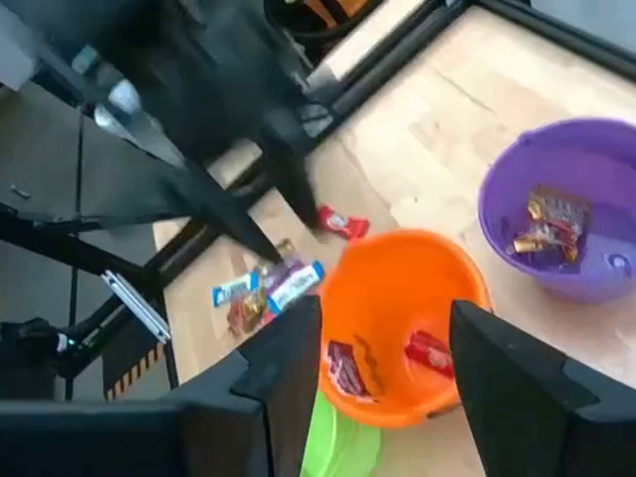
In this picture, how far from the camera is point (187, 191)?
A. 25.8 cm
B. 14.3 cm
A.
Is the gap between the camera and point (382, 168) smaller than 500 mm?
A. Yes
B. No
B.
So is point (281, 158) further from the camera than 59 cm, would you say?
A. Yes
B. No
B.
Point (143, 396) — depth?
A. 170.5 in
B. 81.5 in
B.
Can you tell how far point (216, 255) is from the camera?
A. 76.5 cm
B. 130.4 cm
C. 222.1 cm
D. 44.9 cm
A.
